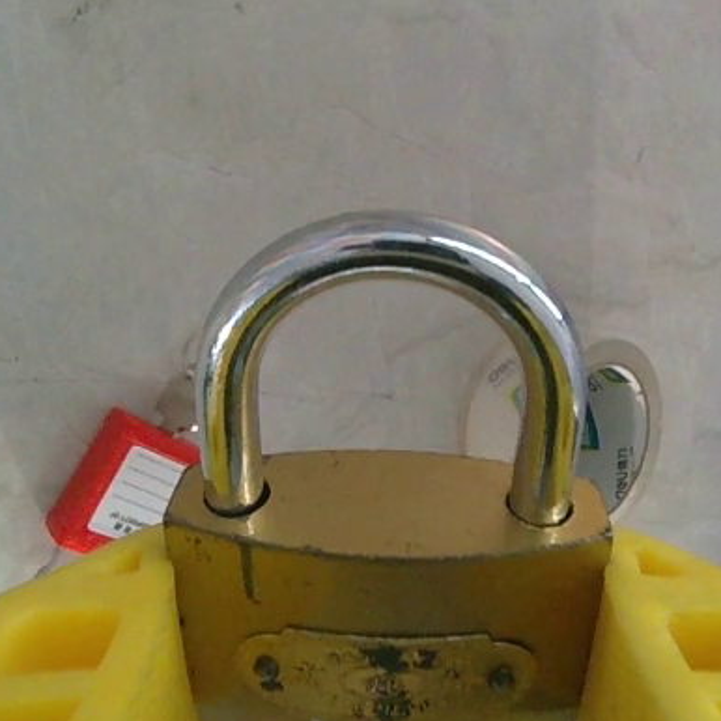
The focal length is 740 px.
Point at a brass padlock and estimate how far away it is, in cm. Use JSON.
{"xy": [372, 596], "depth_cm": 7.5}
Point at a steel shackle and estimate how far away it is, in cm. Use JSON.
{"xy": [456, 258], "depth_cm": 7.5}
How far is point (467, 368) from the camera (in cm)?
36.0
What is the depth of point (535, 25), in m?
0.366
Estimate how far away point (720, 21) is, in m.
0.470
